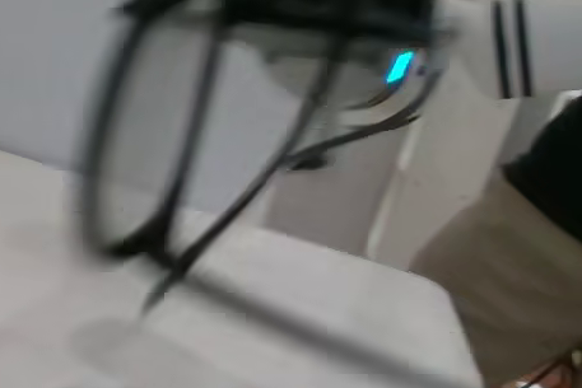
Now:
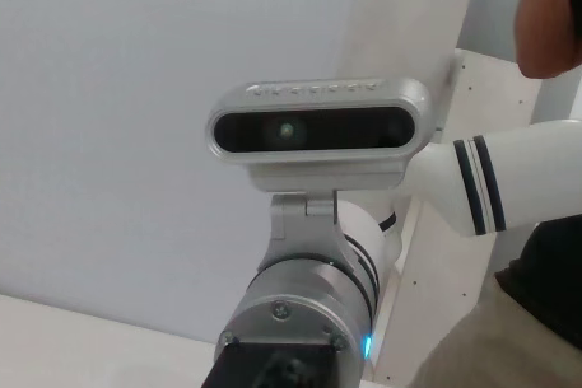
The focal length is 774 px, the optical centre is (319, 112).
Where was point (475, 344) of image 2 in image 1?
[475, 231]
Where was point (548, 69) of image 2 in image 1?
out of view
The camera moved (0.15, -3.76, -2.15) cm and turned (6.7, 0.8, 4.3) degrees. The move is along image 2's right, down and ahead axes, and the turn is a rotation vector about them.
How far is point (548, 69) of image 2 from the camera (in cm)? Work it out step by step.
Same point in image 1: out of view, so can't triangulate
Depth by eye ≈ 87.2 cm
